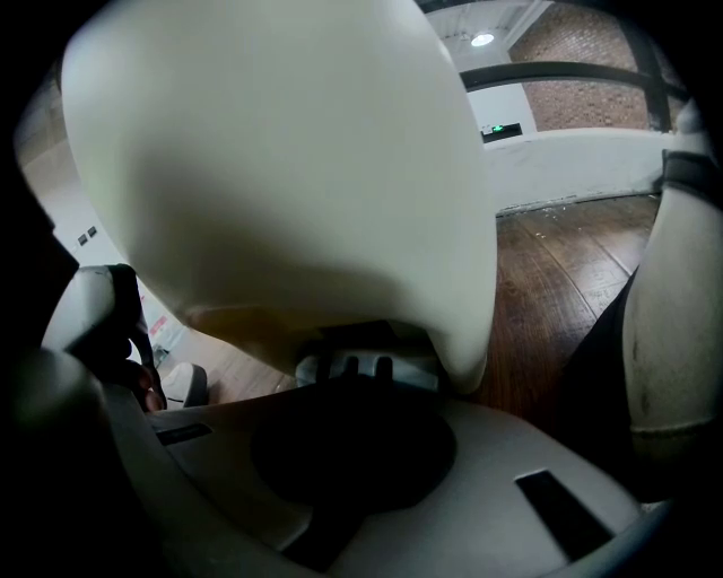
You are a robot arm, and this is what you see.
| further back: the surface at (505, 381) or the surface at (519, 283) | the surface at (519, 283) |
| sensor-to-surface at (504, 308) distance | 0.12 m |
| more remote of the surface at (253, 366) and the surface at (487, 369) | the surface at (253, 366) |
